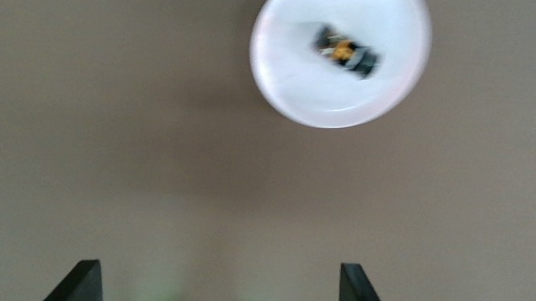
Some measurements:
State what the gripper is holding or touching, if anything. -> The gripper isn't visibly holding or touching anything.
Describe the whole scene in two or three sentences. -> A round white dish sits on a plain brownish-grey surface, with a small blurry object in black, orange and grey inside it. Two dark gripper fingers reach in from the bottom edge of the photo, well apart from each other. The rest of the surface is empty, with soft shadows across it.
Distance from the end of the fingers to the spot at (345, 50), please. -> About 30.2 cm.
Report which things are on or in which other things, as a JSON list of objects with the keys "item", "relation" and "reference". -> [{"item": "small black, orange and grey object", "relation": "in", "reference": "white dish"}, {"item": "white dish", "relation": "on", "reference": "brownish-grey surface"}]
